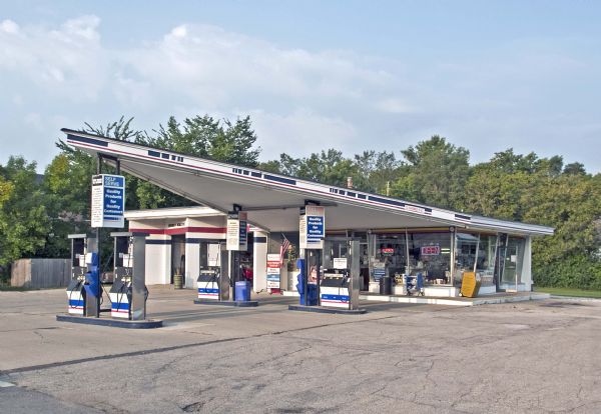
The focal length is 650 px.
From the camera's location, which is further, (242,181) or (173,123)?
(173,123)

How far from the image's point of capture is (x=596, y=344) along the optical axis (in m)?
14.1

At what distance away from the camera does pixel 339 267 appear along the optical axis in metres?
19.9

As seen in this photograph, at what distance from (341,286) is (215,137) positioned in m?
30.0

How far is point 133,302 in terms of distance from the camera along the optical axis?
15.7 m

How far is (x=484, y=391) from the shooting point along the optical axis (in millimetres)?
9109

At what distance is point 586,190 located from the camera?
149ft

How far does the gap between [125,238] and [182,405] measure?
27.8 feet

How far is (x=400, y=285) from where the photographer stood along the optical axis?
27453 millimetres

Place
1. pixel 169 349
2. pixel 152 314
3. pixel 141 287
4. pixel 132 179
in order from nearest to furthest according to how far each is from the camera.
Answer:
pixel 169 349, pixel 141 287, pixel 152 314, pixel 132 179

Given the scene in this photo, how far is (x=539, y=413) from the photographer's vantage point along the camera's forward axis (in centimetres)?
795

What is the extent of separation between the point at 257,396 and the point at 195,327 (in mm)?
7649

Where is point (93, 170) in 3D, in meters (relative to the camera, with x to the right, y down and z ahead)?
(-12.96, -2.29, 40.94)

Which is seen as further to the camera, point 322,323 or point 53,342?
point 322,323

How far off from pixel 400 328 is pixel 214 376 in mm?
7554

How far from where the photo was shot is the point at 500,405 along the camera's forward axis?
833 cm

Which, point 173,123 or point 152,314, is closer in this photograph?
point 152,314

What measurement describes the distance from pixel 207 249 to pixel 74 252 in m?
16.1

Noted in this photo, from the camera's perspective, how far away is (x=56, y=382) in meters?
9.47

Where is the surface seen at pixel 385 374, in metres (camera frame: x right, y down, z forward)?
(1.32, 2.63, 10.23)

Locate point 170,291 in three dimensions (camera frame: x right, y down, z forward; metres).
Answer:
(-6.18, 4.03, 31.14)

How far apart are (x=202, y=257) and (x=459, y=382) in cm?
2491

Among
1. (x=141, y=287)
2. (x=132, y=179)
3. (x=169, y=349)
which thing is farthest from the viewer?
(x=132, y=179)
